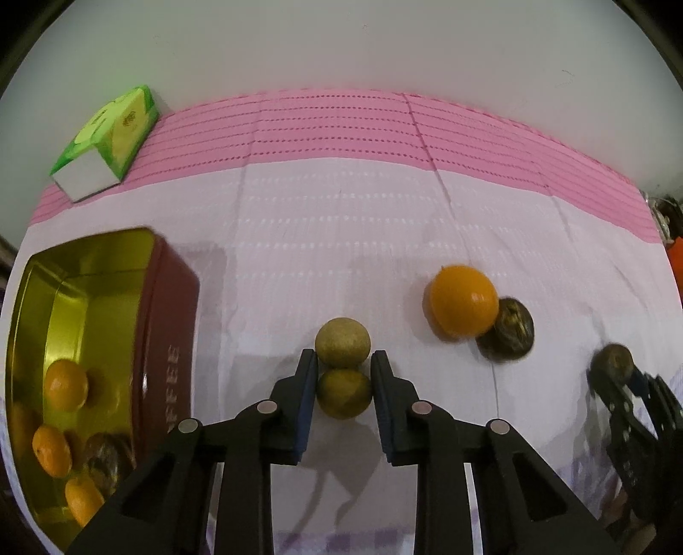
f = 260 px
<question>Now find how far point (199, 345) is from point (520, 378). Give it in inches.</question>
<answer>7.6 in</answer>
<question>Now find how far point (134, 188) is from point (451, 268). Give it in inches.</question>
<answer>10.7 in</answer>
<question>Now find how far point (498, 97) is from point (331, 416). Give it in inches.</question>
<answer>15.4 in</answer>
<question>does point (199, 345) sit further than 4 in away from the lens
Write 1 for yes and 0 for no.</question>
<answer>1</answer>
